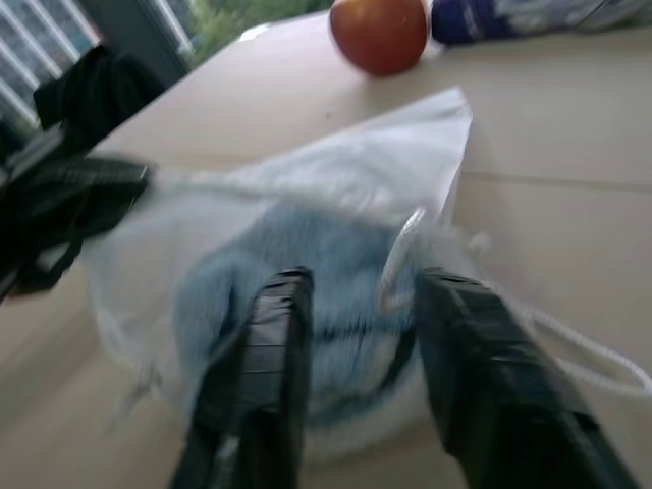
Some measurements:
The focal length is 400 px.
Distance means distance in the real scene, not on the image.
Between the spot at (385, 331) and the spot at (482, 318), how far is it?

2.1 inches

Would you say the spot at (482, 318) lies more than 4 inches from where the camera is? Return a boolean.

false

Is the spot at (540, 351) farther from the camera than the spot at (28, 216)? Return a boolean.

false

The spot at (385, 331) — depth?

4.8 inches

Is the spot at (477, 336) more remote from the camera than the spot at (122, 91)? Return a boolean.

false

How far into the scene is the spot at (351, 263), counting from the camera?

5.5 inches

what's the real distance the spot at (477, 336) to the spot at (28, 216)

6.4 inches

